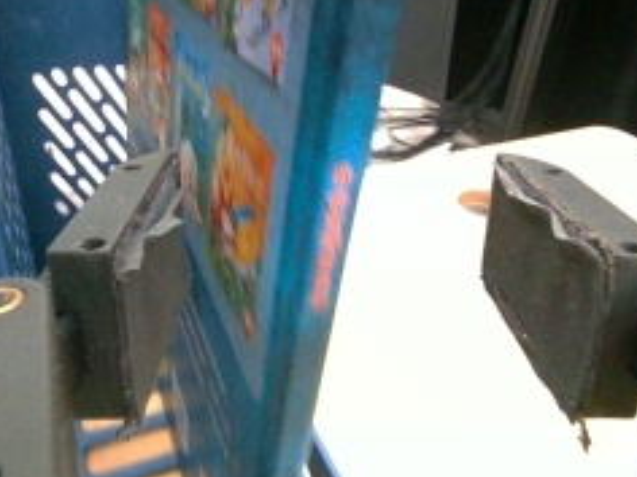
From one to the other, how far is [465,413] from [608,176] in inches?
13.35

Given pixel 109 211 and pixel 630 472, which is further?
pixel 630 472

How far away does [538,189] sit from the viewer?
9.8cm

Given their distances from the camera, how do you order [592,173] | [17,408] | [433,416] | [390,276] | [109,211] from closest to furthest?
[17,408] < [109,211] < [433,416] < [390,276] < [592,173]

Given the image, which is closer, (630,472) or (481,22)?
(630,472)

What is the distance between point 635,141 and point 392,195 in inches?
11.96

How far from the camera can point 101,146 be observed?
33.0cm

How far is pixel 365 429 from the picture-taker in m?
0.30

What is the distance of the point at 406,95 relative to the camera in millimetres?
2107

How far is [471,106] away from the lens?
1913mm

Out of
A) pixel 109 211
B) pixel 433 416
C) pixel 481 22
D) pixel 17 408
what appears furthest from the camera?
pixel 481 22

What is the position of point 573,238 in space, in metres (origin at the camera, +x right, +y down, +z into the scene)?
(0.038, 0.000, 0.088)

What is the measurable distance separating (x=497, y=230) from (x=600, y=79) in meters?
1.61

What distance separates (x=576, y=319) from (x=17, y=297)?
0.252ft

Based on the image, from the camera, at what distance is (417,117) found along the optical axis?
2109 mm

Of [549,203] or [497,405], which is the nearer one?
[549,203]

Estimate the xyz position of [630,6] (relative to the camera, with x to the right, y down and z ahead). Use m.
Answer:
(0.746, -0.557, 1.389)

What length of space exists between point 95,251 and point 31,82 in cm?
26.3

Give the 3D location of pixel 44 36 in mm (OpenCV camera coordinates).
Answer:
(-139, -103, 286)

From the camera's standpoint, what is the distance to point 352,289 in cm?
38.6

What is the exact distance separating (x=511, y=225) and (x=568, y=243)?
0.02m

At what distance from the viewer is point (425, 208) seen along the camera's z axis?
1.569 ft

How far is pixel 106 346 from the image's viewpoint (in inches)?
3.17
